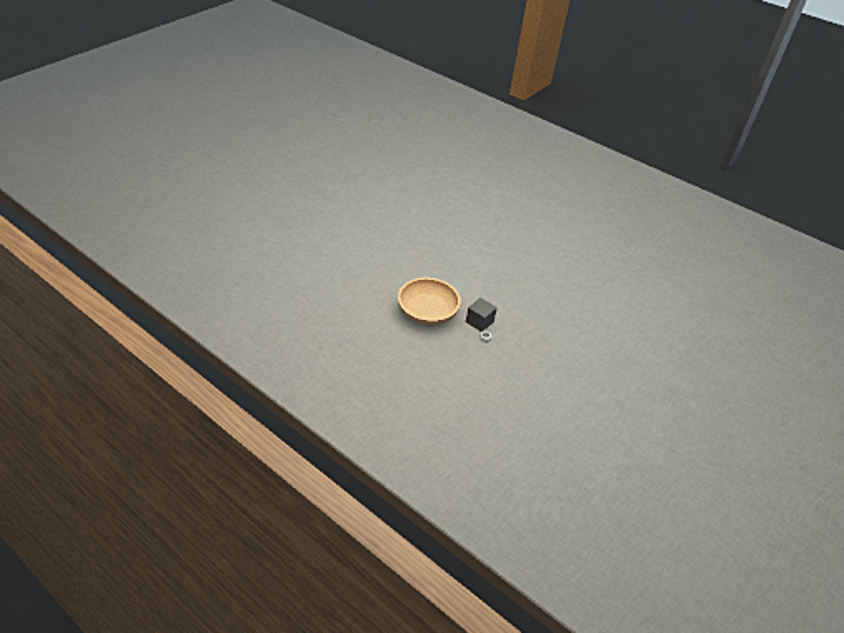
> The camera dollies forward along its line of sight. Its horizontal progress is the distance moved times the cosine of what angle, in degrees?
44 degrees
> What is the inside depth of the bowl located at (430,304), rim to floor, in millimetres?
20 mm
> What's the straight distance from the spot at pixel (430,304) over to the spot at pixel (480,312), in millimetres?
85 mm
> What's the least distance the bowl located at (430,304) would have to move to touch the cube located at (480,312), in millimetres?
13 mm
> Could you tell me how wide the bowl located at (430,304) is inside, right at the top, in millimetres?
87 mm
